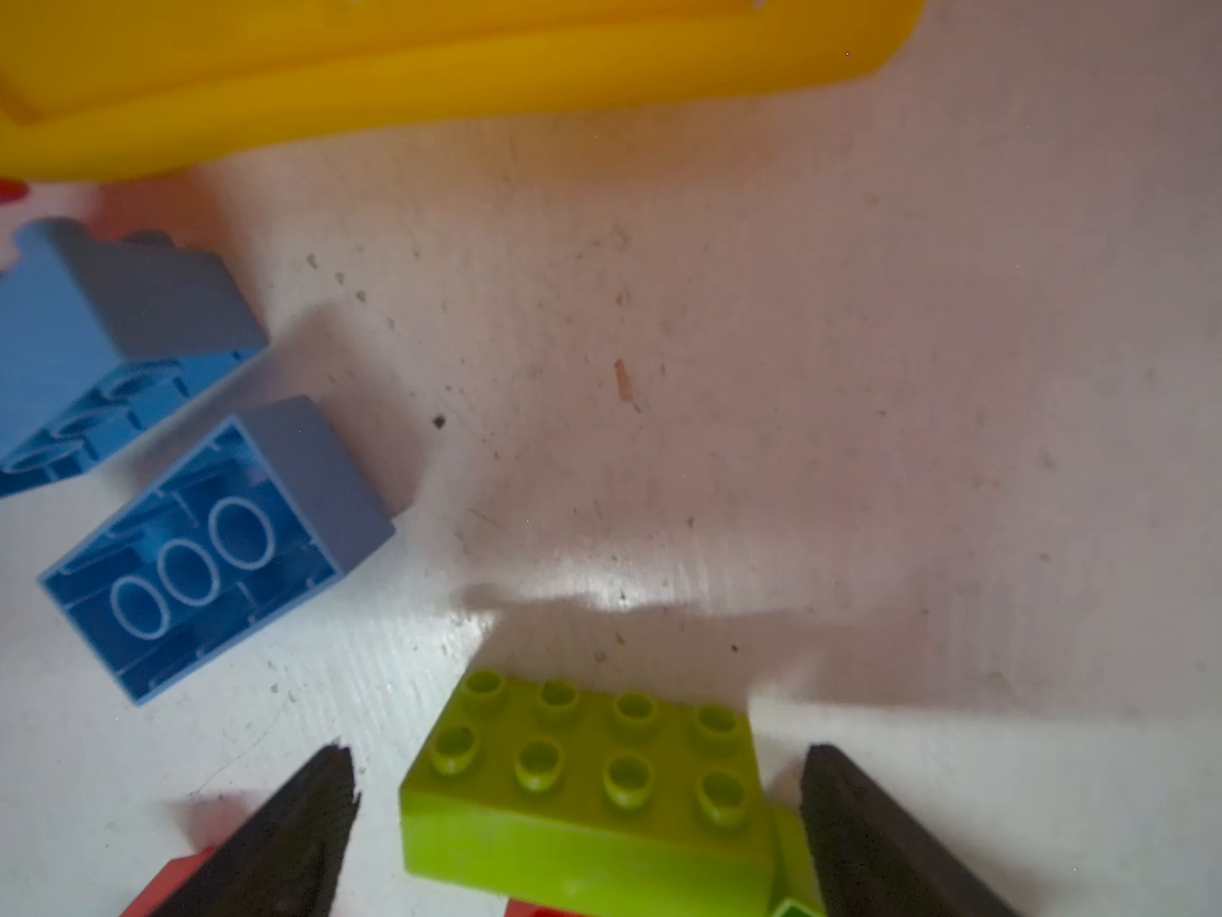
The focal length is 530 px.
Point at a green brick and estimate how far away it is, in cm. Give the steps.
Pixel: (661, 857)
Edge pixels: (418, 757), (776, 839)
Span in the image = sqrt((776 - 418)**2 + (839 - 757)**2) = 367 px
Actual span ~ 6.6 cm
Depth = focal length * actual span / span in the image = 530 * 6.6 / 367 = 9.5 cm
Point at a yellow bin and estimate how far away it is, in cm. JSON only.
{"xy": [51, 90], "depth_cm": 6.4}
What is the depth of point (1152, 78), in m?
0.07
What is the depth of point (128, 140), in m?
0.07
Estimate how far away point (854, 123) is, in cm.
8.1
